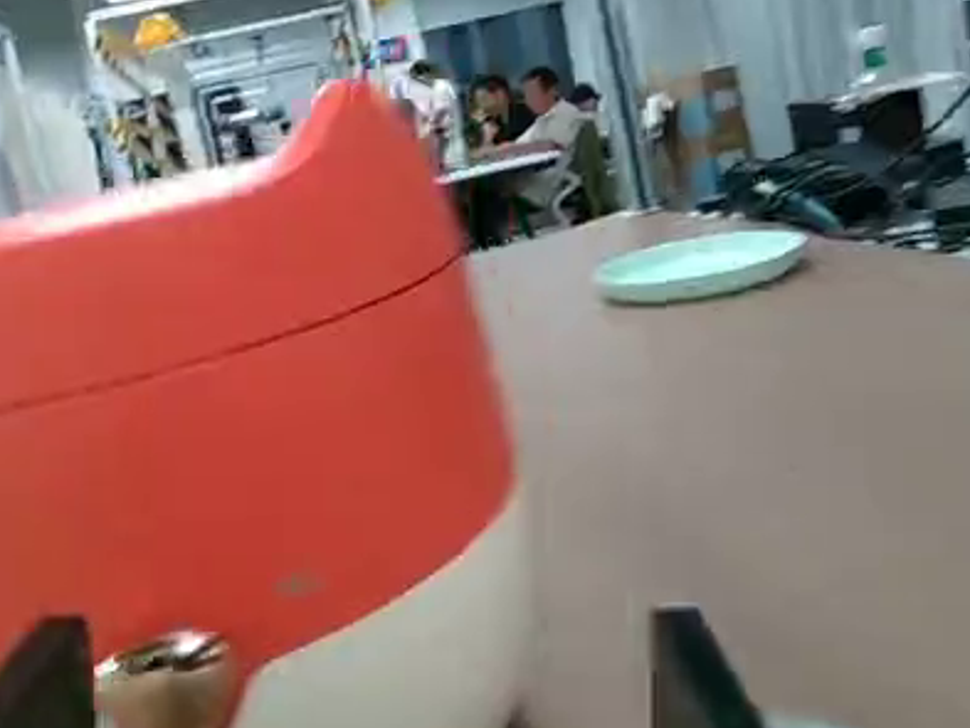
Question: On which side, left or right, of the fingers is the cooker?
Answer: left

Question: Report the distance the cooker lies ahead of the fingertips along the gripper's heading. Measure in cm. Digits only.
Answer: 3.0

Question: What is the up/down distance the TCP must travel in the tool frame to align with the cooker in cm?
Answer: 0.8 up

